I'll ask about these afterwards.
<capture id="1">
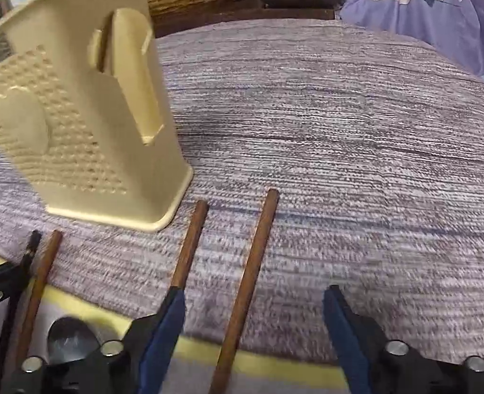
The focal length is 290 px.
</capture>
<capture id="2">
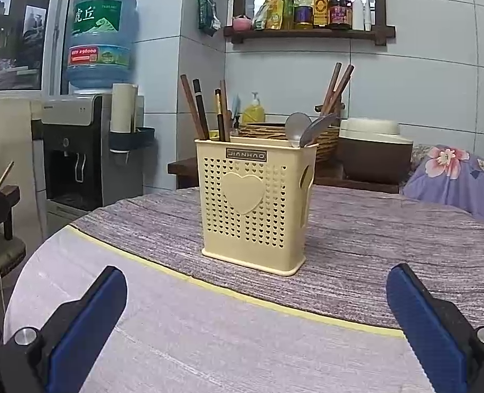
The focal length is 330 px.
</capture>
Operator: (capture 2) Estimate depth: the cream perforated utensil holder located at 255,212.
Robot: about 0.385 metres
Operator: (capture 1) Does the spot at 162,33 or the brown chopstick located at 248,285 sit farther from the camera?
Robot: the spot at 162,33
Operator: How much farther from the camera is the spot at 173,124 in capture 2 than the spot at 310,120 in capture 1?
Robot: 0.947 metres
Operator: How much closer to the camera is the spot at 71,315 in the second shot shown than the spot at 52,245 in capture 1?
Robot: 0.107 metres
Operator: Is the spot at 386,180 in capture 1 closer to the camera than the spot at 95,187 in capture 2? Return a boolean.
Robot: true
